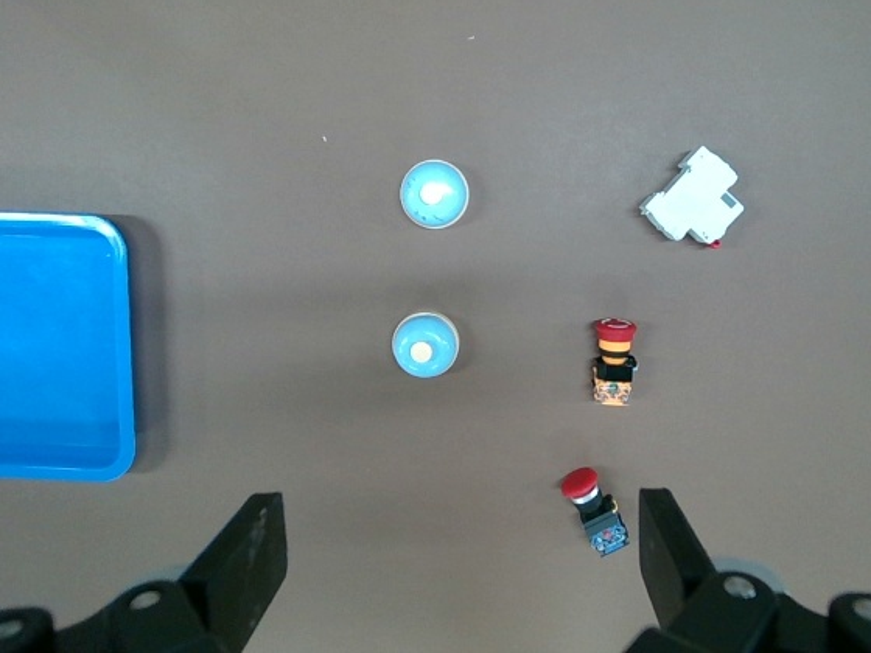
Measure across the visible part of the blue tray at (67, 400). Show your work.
Actual size ≈ 26.4 cm
Edge pixels: (67, 215), (67, 479)
Size in pixels = 479 - 215 = 264 px
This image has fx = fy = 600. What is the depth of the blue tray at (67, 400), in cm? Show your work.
Distance = focal length * actual size / size in pixels = 600 * 26.4 / 264 = 60.0 cm
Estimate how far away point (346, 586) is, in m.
0.625
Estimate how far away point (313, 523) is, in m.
0.619
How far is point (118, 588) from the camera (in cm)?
63.7
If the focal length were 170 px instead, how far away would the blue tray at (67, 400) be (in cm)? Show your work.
Distance = focal length * actual size / size in pixels = 170 * 26.4 / 264 = 17.0 cm
